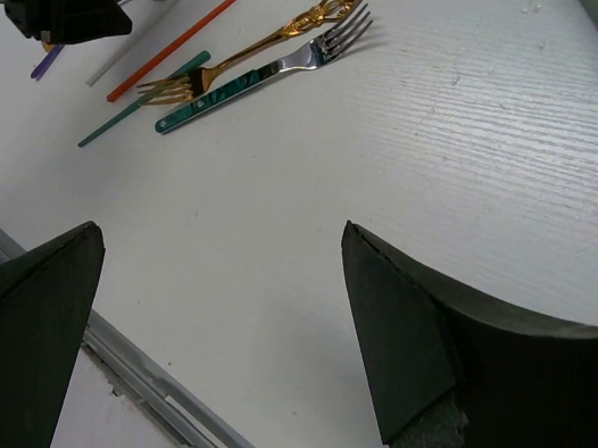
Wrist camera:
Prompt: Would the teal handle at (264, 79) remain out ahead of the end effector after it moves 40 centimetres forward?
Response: no

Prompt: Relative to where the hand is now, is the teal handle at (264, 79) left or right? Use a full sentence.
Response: Horizontally, the teal handle at (264, 79) is offset from the gripper to the right.

